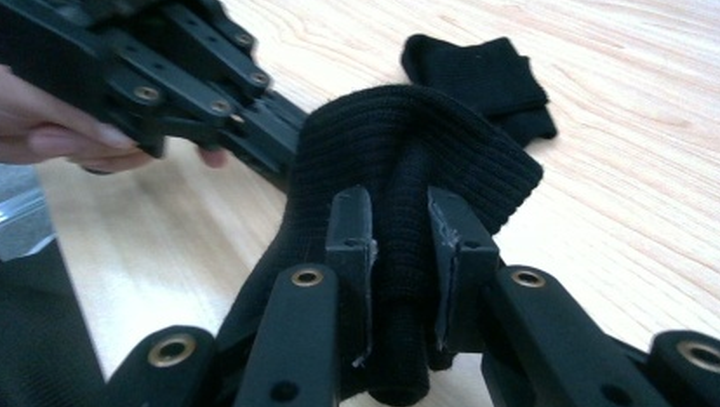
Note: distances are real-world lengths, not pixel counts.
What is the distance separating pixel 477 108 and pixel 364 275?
0.196 metres

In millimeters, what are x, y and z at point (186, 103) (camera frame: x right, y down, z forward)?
(-59, -34, 128)

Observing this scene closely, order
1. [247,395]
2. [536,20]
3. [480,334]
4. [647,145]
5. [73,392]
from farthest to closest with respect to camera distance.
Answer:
[536,20]
[647,145]
[73,392]
[480,334]
[247,395]

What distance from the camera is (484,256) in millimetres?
71

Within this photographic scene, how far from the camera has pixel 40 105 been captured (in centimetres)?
13.9

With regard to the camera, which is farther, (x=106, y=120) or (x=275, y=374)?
(x=106, y=120)

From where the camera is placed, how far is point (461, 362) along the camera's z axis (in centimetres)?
16.7

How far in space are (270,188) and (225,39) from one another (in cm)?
10.2

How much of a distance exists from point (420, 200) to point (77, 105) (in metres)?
0.120

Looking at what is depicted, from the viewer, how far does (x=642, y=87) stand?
271 mm

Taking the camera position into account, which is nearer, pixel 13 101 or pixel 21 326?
pixel 13 101

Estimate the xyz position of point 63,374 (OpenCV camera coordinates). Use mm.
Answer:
(-143, 83, 179)

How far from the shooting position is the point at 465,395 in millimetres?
159

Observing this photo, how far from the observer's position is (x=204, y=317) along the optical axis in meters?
0.189

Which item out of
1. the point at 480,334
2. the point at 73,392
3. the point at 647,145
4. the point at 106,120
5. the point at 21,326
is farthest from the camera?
the point at 647,145

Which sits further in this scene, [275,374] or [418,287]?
[418,287]

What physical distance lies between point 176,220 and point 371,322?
0.609ft

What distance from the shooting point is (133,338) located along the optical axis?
7.21 inches

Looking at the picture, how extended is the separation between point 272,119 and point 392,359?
9.9cm

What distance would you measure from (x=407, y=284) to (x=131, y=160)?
162mm

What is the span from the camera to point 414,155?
0.325ft

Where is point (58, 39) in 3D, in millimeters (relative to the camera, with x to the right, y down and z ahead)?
(-91, -50, 112)

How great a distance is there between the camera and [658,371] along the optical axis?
0.056 m
